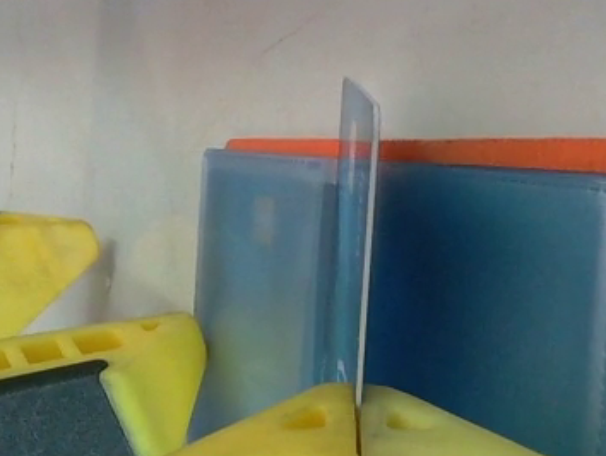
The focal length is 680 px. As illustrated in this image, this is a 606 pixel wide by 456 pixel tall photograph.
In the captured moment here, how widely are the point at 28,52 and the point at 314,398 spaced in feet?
1.137

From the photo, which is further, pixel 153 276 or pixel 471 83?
pixel 153 276

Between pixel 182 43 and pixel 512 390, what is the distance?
16.1 cm

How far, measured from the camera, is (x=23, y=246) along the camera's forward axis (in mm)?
244

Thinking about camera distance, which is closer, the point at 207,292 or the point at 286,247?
the point at 286,247

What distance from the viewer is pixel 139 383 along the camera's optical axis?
0.482ft

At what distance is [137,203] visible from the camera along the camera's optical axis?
0.245m

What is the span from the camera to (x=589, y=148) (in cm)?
10.0

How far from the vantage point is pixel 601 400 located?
0.091m

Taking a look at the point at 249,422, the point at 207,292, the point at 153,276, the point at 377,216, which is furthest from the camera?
the point at 153,276

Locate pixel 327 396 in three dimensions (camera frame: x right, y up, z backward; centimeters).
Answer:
(0.3, -2.1, -8.8)

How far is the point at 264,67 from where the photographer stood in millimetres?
179

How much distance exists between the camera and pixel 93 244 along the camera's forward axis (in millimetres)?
256

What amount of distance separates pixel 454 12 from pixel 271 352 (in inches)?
3.24

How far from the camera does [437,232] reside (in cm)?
11.6

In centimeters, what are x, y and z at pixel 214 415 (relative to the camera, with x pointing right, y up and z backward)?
(-2.2, -4.7, -17.4)
